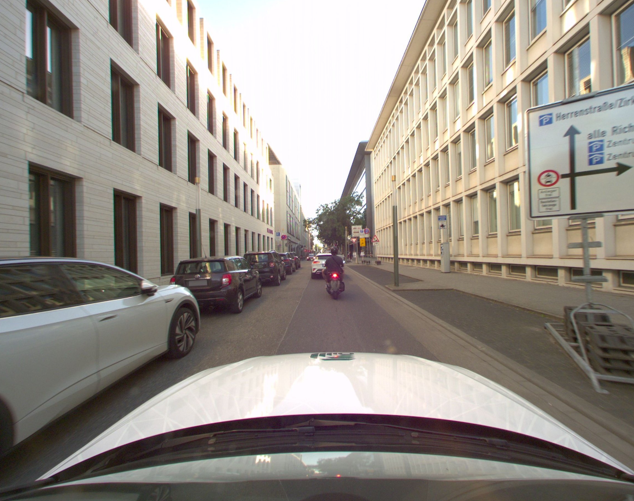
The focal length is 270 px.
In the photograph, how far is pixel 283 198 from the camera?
50.1 meters

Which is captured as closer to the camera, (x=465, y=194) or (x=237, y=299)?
(x=237, y=299)

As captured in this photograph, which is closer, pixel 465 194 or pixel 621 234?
pixel 621 234

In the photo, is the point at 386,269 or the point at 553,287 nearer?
the point at 553,287

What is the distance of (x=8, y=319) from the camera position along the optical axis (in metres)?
2.04

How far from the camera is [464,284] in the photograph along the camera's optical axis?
9942 mm

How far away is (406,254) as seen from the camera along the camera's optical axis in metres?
22.5

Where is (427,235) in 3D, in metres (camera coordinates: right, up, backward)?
(7.69, 1.02, -18.25)

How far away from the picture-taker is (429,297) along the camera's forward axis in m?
8.23

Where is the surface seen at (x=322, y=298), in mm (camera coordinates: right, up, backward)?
(209, -1587, -8949)

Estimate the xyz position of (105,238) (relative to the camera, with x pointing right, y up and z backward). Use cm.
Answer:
(-638, 37, -841)

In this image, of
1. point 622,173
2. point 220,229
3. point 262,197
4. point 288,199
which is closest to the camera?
point 622,173

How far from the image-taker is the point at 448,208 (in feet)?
50.9

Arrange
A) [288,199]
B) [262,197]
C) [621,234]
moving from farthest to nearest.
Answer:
[288,199], [262,197], [621,234]

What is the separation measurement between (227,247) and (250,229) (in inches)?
230

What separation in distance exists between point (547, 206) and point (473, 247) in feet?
33.3

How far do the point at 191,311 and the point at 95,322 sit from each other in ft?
6.16

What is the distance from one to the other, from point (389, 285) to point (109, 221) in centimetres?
988

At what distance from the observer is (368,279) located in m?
14.5

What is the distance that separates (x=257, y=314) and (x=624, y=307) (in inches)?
316

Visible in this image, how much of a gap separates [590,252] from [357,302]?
21.8ft

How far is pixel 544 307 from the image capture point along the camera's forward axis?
580cm

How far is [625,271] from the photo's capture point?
20.9 feet
